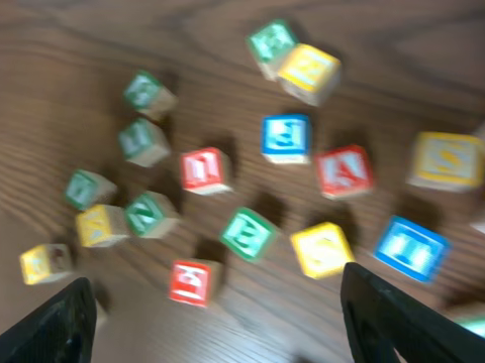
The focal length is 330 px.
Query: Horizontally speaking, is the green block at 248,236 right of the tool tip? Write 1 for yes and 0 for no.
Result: 1
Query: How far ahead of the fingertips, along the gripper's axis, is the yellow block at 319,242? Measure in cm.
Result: About 11.1 cm.
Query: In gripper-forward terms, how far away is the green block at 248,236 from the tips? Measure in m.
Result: About 0.128 m.
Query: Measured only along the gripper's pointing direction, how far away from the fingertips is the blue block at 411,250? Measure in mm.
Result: About 92 mm.
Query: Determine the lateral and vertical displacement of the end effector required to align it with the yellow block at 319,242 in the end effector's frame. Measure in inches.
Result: 2.9 in right, 2.3 in down.
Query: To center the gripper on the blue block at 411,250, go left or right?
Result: Right.
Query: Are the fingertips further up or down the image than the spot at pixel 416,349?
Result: Up.
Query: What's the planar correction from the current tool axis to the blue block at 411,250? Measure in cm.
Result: 12.4 cm right, 5.0 cm down.
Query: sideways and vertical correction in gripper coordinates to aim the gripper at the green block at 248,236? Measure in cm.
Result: 2.8 cm right, 6.5 cm down.
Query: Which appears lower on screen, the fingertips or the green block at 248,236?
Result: The fingertips.
